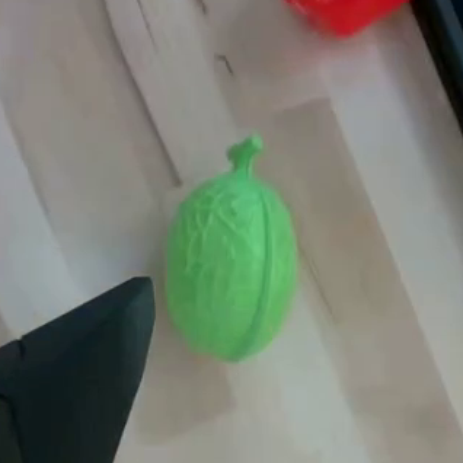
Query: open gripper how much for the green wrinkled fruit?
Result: 4.5 centimetres
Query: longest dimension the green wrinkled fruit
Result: 7.9 centimetres
